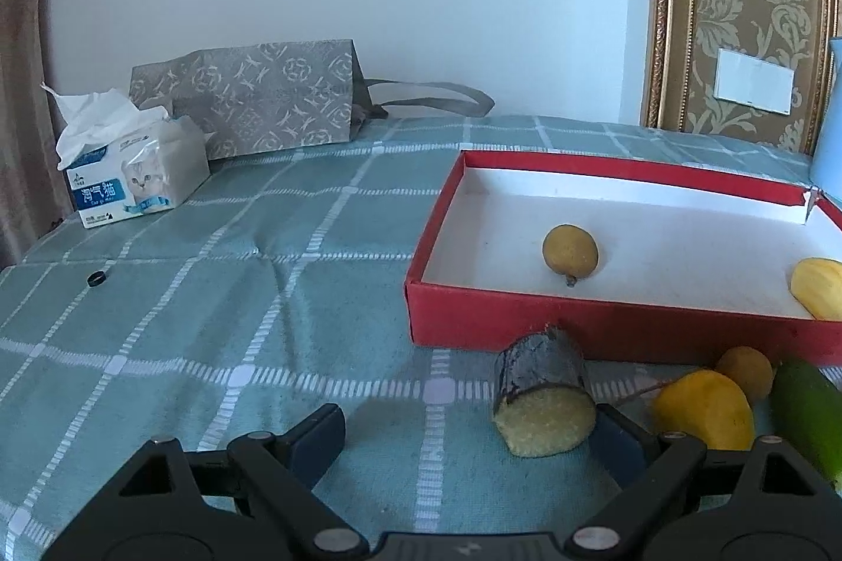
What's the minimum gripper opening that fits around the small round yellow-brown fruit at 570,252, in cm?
3.2 cm
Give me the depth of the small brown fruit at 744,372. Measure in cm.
15.7 cm
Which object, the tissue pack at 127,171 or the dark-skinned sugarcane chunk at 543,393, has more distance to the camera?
The tissue pack
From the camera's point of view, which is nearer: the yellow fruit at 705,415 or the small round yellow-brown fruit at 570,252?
The yellow fruit
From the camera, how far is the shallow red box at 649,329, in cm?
17.2 cm
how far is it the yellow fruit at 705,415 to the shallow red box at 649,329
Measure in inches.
1.9 in
